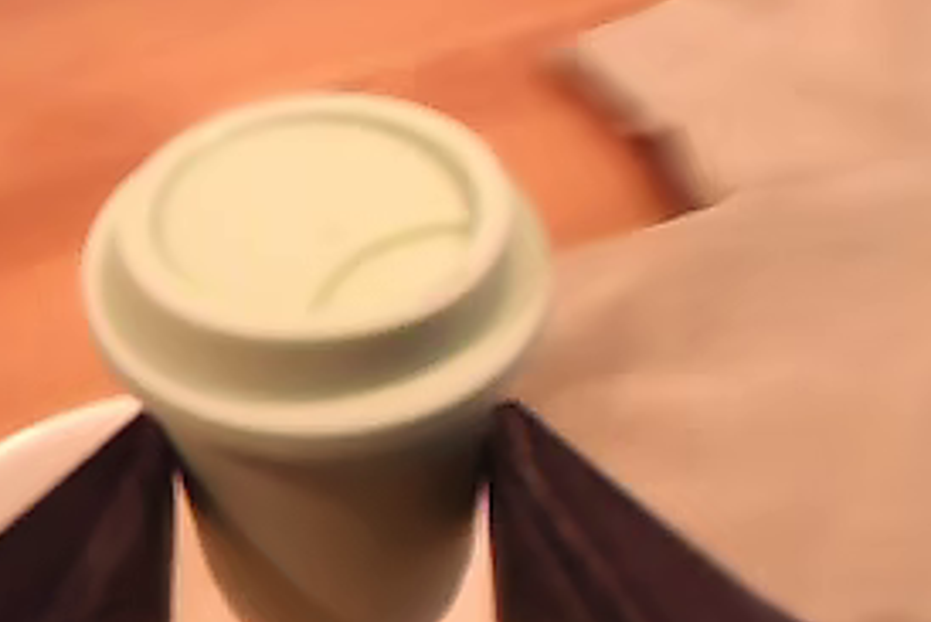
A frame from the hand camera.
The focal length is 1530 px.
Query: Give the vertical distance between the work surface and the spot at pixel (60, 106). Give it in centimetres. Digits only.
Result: 0.0
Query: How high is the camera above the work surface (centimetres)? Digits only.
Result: 21.6
